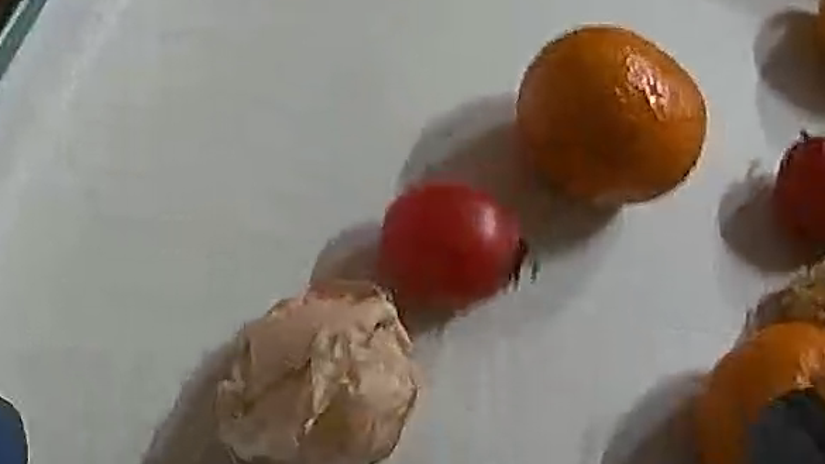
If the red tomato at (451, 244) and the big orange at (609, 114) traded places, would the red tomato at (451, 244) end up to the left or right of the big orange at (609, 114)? right
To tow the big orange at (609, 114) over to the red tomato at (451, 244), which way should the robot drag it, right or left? left
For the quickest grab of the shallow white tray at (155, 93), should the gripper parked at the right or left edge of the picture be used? left
